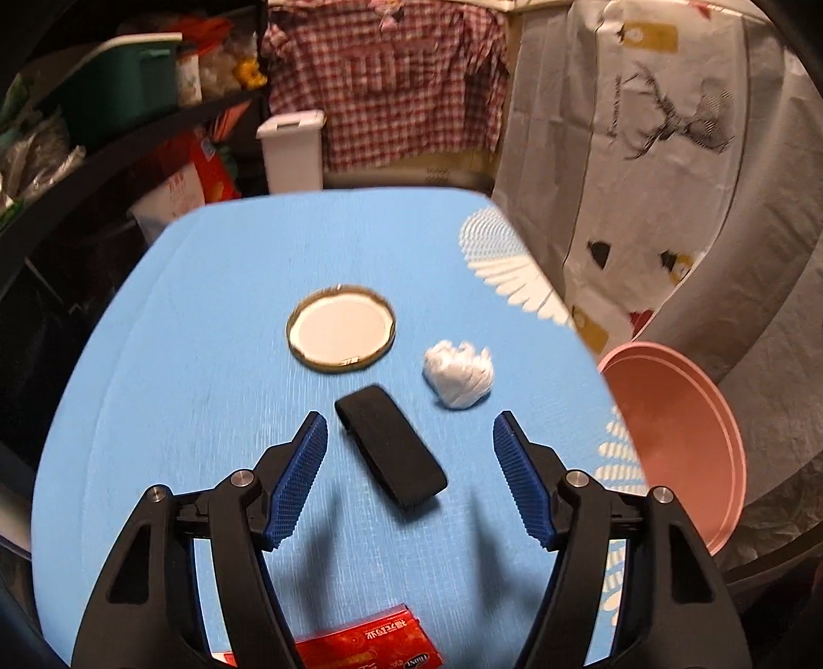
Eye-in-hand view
Input: need width of the jar lid @ x=341, y=333
Output: 7.9 cm
Input: Estimate the distance between the camera and the blue-covered table @ x=206, y=309.
Output: 23.0 cm
Input: What depth would a depth sensor at the camera report for the jar lid @ x=341, y=333?
Output: 22.1 cm
